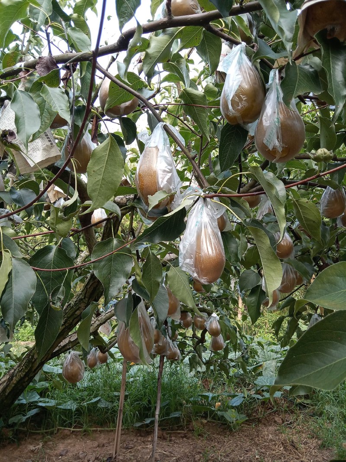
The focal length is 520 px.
the bagged pear at pixel (278, 126) camera depth = 85.6 centimetres
farther from camera (the spot at pixel (326, 327) vs the pear fruit at pixel (243, 98)) = The pear fruit at pixel (243, 98)
the spot at pixel (192, 264) to the pear fruit at pixel (243, 98) straight line = 31.0 centimetres
camera depth of the spot at pixel (54, 259) = 105.4 centimetres
depth of the spot at pixel (192, 264) = 95.9 centimetres
distance camera to the spot at pixel (202, 256) = 93.0 centimetres
